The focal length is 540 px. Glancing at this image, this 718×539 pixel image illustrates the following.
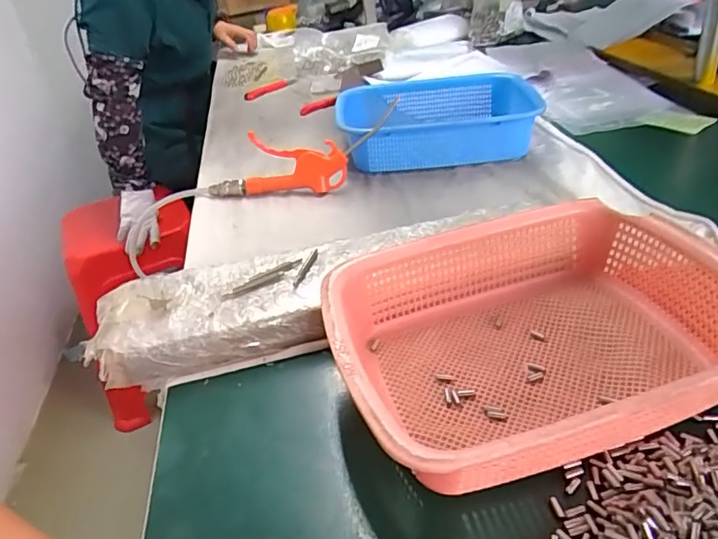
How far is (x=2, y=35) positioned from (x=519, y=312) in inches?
55.69

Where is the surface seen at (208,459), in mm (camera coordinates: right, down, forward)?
(-110, 138, 391)

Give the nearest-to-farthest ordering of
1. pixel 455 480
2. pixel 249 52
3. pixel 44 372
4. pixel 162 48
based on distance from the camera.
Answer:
pixel 455 480
pixel 162 48
pixel 249 52
pixel 44 372

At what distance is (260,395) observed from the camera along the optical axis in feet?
1.45

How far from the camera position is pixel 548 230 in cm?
49.0

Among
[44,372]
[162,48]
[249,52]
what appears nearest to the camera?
[162,48]

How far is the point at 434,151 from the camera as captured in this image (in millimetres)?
737

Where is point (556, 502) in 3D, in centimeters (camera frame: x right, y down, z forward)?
(12.4, 14.6, 33.6)

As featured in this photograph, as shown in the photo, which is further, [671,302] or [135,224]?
[135,224]

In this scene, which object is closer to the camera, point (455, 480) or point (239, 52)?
point (455, 480)

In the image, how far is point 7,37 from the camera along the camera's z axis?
4.220ft

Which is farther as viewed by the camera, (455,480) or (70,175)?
(70,175)

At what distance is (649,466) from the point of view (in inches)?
13.50

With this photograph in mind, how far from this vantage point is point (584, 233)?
495 mm

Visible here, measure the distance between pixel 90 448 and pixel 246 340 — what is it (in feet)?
3.56

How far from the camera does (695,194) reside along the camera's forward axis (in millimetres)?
768

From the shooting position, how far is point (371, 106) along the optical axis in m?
0.87

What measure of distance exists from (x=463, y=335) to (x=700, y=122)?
1.954ft

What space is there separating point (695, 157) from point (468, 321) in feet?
1.77

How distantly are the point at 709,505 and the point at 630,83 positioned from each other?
83.8 centimetres

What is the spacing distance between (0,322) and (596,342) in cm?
167.9

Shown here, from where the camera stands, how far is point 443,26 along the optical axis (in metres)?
1.33

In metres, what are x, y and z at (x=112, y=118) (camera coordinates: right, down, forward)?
(-0.499, -0.306, 1.085)
